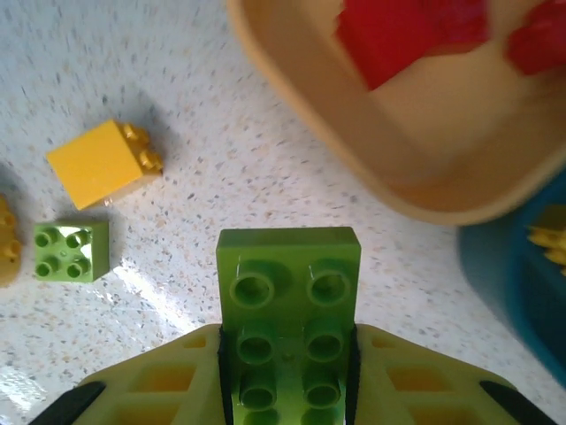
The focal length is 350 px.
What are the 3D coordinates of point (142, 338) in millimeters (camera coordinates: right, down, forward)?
(-88, 76, 214)

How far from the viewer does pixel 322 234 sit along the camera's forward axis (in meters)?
0.078

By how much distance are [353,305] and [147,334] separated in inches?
6.97

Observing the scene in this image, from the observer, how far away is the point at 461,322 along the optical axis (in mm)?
221

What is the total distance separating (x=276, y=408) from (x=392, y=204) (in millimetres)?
90

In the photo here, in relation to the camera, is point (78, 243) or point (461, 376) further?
point (78, 243)

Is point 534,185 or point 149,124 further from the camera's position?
point 149,124

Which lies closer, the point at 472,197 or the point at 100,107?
the point at 472,197

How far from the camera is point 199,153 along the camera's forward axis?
0.202 meters

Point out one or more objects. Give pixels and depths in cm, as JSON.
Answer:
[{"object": "long green brick", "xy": [288, 266], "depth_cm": 7.4}]

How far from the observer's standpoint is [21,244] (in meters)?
0.203

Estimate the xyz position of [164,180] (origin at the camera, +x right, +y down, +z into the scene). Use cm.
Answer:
(-7.1, -2.1, 20.3)

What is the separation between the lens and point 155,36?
0.635ft

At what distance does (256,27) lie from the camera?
0.182 m

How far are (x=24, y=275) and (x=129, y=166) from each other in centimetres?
10.6

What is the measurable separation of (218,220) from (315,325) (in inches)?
5.48

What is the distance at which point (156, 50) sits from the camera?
7.65 inches

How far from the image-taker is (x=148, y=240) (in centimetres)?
20.7
